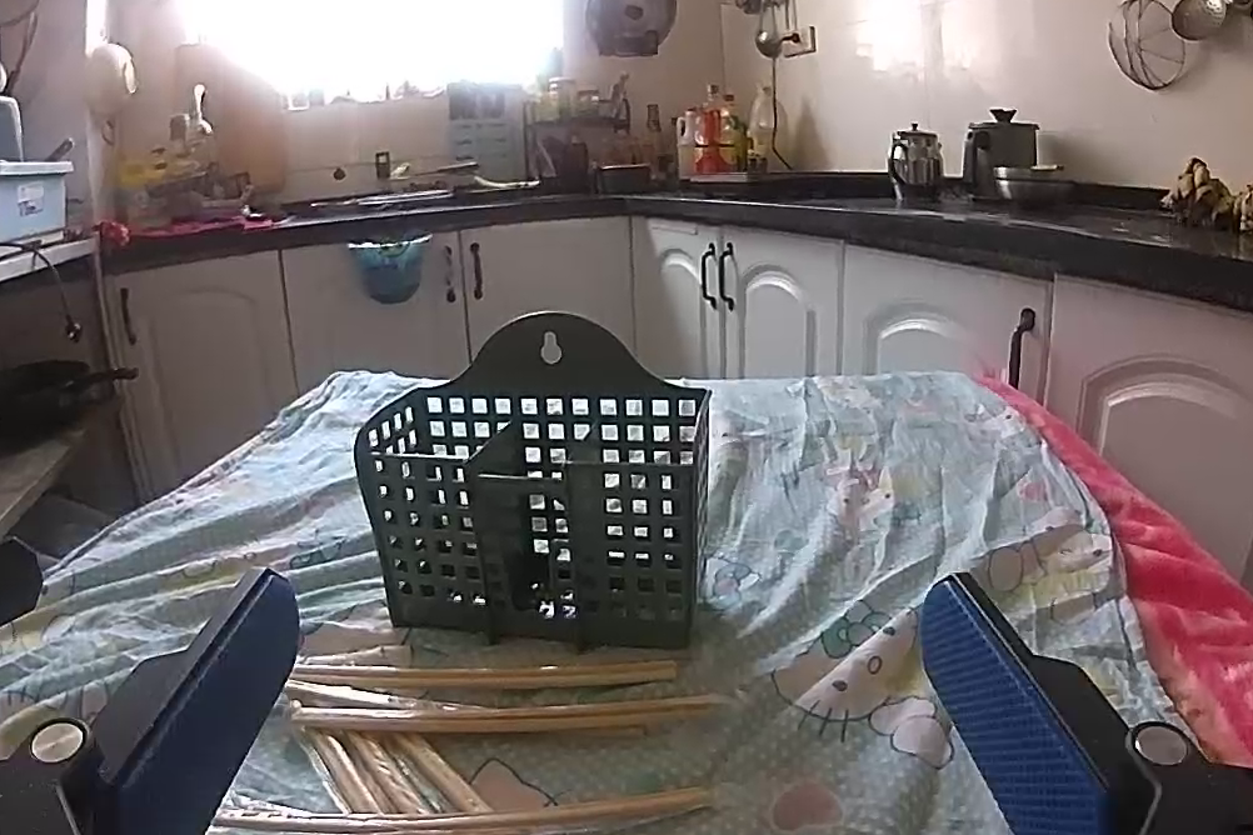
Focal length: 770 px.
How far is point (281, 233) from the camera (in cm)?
155.4
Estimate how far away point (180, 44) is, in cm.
181.7
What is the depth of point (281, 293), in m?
1.581
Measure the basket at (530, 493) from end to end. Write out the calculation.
Real size ≈ 17.5 cm
Endpoints: (516, 635), (542, 314)
Size in pixels = √((542 - 516)² + (635 - 314)²) = 322 px
